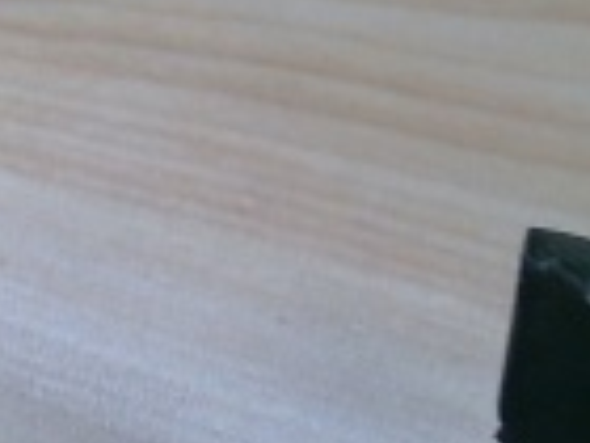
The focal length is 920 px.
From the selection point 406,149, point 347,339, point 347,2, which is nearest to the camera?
point 347,339

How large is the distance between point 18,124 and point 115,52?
0.081 ft

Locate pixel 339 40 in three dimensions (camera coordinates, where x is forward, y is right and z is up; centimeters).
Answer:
(18.1, 0.8, 3.5)

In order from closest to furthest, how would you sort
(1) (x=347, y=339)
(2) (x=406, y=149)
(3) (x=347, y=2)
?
(1) (x=347, y=339) → (2) (x=406, y=149) → (3) (x=347, y=2)

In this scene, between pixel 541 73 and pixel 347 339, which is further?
pixel 541 73

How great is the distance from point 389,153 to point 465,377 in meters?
0.04

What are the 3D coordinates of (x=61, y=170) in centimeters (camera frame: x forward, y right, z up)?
(15.1, -4.0, 0.9)

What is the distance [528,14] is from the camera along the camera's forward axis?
19.5cm

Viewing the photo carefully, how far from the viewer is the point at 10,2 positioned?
173 mm

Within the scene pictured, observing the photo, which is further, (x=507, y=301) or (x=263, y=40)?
(x=263, y=40)

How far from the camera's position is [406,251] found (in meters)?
0.15

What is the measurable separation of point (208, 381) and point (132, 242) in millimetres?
27

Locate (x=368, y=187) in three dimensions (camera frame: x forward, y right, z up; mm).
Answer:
(161, 12, 6)

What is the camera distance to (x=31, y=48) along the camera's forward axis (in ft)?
0.55

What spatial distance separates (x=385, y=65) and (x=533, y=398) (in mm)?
94

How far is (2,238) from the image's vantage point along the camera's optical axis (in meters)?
0.14

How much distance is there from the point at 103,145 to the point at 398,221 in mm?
52

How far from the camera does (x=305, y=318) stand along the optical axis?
0.469 ft

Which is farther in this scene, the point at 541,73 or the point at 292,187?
the point at 541,73

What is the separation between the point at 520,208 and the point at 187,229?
5.7 cm

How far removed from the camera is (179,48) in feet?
0.57

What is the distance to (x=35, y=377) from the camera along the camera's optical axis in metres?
0.13

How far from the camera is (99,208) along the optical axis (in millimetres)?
148
